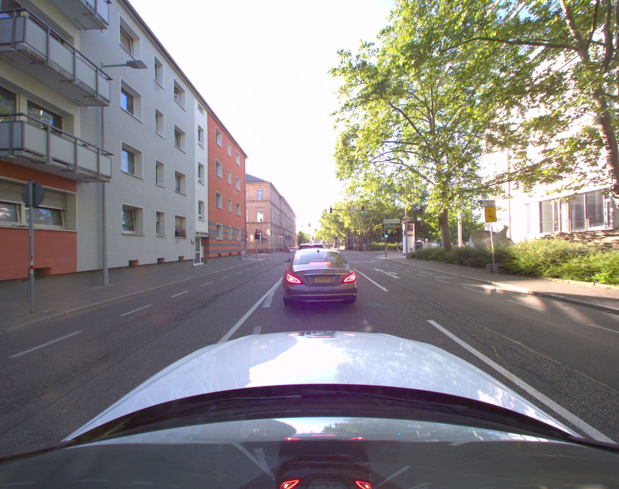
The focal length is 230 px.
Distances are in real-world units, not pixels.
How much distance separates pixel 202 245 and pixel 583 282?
20.8m

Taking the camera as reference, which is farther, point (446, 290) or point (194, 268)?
point (194, 268)

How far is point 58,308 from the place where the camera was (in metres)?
6.02

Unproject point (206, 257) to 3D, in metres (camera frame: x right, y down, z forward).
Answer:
(-8.54, 1.17, 18.35)

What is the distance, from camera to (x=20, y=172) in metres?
6.71

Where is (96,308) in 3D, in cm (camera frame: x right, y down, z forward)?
(-590, 175, 630)

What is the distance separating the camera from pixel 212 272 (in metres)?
14.1

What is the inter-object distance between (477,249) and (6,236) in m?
18.8

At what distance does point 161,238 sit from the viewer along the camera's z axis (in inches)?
500

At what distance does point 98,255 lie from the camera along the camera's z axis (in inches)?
357

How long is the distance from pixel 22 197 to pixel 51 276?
2.50 metres

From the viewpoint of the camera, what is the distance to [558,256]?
904 centimetres

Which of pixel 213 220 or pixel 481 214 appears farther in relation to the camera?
pixel 481 214

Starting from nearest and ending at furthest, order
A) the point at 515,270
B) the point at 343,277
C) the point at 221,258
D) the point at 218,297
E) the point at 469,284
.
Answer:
the point at 343,277 → the point at 218,297 → the point at 469,284 → the point at 515,270 → the point at 221,258

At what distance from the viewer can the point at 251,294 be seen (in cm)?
738

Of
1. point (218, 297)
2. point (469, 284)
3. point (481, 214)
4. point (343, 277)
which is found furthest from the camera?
point (481, 214)

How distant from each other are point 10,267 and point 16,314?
1869mm

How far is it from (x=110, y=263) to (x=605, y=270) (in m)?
17.5

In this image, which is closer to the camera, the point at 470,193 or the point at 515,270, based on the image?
the point at 515,270

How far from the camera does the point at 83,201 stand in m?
8.51

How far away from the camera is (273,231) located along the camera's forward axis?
1898 inches

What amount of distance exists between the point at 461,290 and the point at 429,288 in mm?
951

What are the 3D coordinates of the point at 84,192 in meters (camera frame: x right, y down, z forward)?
(-8.45, -1.84, 8.55)
